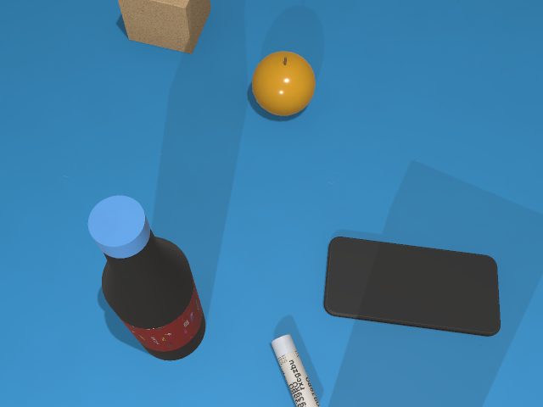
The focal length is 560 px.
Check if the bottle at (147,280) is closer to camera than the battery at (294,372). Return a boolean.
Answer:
true
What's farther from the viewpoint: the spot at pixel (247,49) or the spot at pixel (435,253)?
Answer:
the spot at pixel (247,49)
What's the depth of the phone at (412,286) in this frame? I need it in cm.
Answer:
about 52.1cm
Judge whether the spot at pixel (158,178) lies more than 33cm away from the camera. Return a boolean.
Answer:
true
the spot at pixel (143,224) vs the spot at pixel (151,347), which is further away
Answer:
the spot at pixel (151,347)
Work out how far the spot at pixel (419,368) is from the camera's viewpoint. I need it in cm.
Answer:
about 49.6cm
